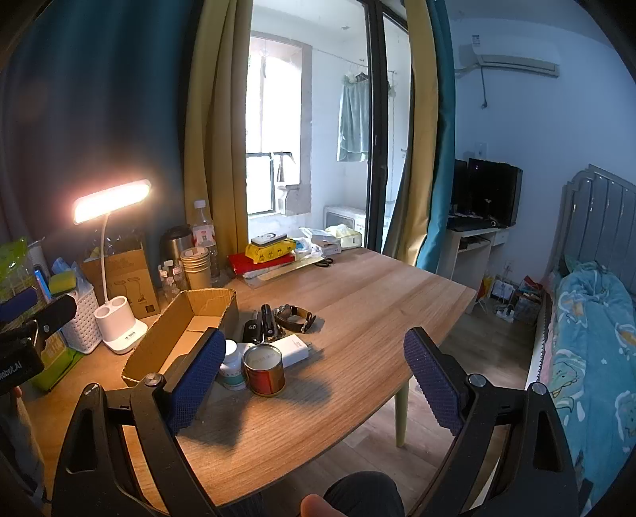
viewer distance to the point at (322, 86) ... 206.0 centimeters
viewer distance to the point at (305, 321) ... 49.3 centimeters
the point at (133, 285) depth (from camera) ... 44.1 centimeters
